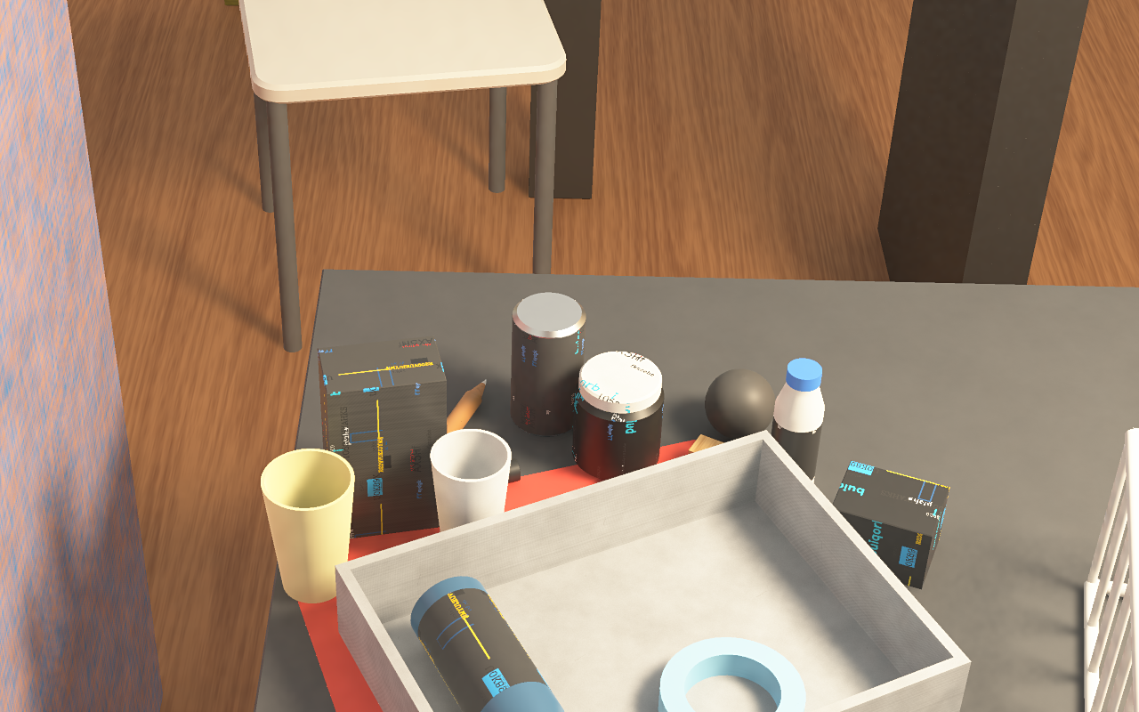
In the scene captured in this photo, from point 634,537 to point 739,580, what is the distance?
9.9cm

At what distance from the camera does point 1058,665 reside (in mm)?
1597

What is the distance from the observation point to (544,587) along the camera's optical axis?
5.389 feet

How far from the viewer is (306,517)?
61.01 inches

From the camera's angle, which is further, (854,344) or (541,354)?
(854,344)

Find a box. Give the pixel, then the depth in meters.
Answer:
(385, 428), 1.618 meters

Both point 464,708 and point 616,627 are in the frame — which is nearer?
point 464,708

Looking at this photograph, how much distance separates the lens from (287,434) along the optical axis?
2796 millimetres

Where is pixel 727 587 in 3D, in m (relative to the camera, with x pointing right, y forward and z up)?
(0.133, 1.650, -0.195)

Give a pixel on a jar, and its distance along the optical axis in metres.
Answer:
[617,415], 1.705 metres

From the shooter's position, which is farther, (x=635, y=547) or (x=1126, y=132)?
(x=1126, y=132)

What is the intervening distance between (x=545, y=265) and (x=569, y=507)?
1.341 m

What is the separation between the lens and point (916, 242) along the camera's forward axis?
2.935m

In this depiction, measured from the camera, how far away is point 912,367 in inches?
74.86

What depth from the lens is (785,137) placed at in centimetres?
347.7

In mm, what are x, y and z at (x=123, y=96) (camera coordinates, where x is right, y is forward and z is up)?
(-799, 3511, 464)

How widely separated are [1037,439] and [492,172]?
1.612 meters

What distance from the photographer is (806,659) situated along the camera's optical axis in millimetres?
1589

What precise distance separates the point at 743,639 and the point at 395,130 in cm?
203.1
